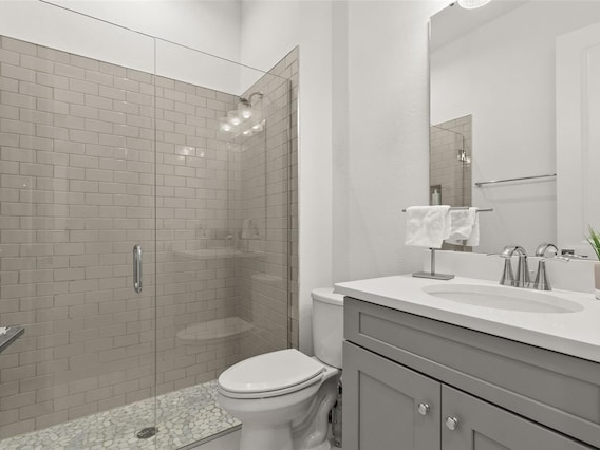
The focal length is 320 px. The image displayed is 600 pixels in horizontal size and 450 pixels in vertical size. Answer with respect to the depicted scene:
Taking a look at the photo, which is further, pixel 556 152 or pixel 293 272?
pixel 293 272

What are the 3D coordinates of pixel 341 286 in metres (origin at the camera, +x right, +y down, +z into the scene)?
(0.16, 0.23, 1.22)

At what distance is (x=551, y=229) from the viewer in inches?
45.6

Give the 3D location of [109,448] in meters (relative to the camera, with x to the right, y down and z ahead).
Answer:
(-0.94, 1.10, 1.63)

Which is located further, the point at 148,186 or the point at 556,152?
the point at 148,186

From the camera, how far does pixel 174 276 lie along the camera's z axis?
78.2 inches

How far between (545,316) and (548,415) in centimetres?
22

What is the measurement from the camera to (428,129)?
1643 mm

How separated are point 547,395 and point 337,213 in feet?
4.64

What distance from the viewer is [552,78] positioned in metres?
1.16

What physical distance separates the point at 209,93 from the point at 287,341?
166 centimetres

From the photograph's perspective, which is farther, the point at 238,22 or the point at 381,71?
the point at 238,22

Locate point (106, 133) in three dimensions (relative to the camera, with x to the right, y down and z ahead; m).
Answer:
(-1.05, -0.50, 1.80)

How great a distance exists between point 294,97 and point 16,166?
4.88 ft

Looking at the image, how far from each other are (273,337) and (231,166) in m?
1.13

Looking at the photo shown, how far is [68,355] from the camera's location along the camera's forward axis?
5.65 feet

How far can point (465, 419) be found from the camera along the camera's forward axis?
80cm

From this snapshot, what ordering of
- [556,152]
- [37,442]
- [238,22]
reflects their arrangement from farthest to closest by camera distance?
[238,22] → [37,442] → [556,152]

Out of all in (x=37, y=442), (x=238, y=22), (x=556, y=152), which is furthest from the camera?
(x=238, y=22)

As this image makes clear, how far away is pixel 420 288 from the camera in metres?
1.19

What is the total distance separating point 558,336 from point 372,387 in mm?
612

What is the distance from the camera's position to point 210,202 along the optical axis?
2077 millimetres

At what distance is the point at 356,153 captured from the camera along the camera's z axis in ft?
6.16
